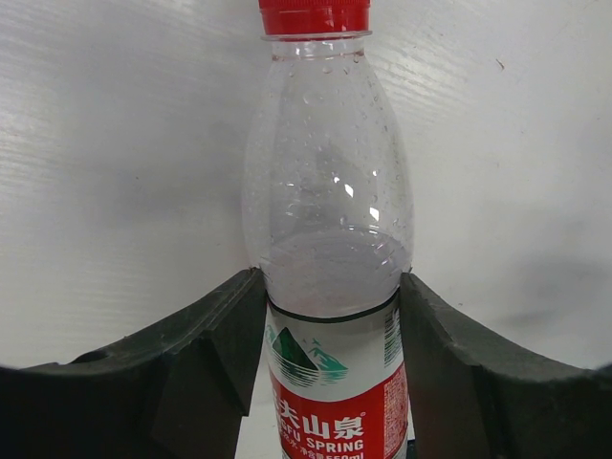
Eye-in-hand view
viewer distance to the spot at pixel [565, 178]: 288 mm
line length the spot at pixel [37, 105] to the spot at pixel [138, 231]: 62 mm
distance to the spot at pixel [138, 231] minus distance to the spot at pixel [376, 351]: 57 mm
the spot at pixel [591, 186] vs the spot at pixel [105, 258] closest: the spot at pixel [105, 258]
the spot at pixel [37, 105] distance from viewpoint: 162 mm
